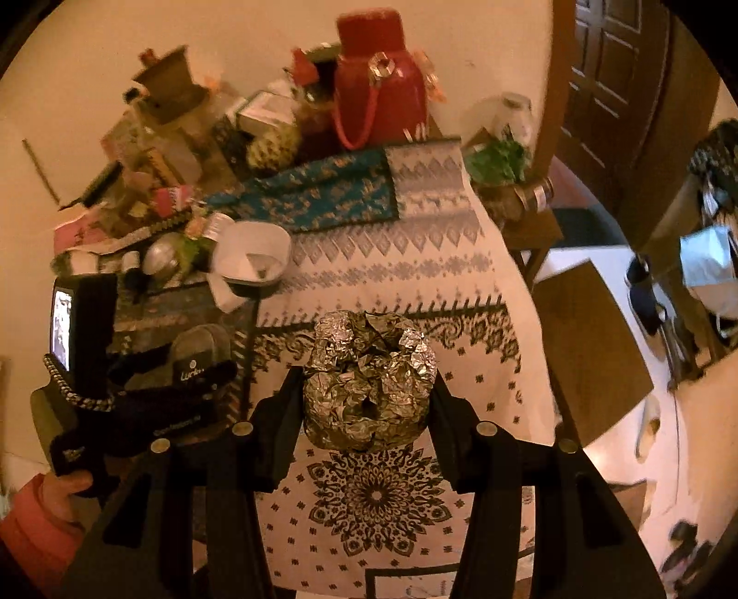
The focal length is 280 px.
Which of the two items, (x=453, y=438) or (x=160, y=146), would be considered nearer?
(x=453, y=438)

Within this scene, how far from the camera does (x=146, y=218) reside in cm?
34.2

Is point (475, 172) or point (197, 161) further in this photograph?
point (475, 172)

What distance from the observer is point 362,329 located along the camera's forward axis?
0.113 metres

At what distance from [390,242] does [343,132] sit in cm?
14.3

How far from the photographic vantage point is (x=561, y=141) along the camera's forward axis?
1149mm

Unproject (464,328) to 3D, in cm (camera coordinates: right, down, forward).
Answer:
(8.1, 1.9, 21.2)

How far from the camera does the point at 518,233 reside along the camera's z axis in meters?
0.552

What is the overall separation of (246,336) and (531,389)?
24.5cm

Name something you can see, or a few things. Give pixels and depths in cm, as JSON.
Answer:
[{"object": "desk", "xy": [503, 369], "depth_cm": 19.0}, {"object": "red bag", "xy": [381, 99], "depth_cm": 22.2}, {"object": "open white-lined cup", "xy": [252, 258], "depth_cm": 23.3}]

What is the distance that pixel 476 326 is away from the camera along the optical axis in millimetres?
211

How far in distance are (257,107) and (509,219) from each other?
0.539 meters

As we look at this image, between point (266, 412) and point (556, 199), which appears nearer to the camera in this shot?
point (266, 412)

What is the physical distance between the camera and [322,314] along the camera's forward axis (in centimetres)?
24.3

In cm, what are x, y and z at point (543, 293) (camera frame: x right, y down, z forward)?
(36.4, -2.2, 48.2)

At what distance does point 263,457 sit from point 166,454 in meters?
0.030

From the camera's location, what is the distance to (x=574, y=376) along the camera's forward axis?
1.321ft

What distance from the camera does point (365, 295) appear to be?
24.5 cm
